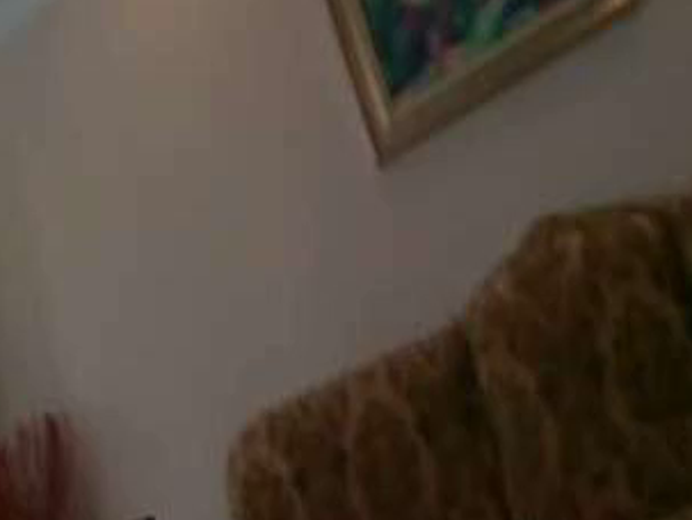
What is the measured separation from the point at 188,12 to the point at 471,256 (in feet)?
3.664

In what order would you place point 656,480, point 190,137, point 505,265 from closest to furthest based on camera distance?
point 656,480 → point 505,265 → point 190,137

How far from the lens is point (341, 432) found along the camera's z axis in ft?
6.492

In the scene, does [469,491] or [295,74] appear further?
[295,74]

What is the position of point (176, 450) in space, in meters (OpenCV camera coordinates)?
(-0.568, 0.477, 2.430)

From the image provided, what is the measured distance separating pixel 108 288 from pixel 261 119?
0.703 m

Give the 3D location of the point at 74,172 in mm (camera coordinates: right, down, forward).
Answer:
(-970, -235, 2586)

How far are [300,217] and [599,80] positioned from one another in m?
0.911

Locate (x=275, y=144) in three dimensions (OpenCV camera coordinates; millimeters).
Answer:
(-231, -274, 2372)

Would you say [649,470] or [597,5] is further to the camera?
[597,5]

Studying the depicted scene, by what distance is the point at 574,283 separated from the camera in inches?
73.43

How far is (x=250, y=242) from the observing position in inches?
93.82

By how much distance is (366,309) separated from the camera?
7.451ft

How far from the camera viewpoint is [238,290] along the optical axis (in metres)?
2.390

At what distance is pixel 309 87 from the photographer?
7.697 feet

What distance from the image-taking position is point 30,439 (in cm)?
255.4

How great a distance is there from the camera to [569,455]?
1.781 metres

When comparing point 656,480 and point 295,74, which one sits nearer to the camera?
point 656,480

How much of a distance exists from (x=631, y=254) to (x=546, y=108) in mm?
462

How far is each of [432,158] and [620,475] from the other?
0.866m

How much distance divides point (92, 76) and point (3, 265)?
0.632 m

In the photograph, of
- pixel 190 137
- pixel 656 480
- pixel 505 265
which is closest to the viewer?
pixel 656 480

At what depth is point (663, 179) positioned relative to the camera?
2071 mm
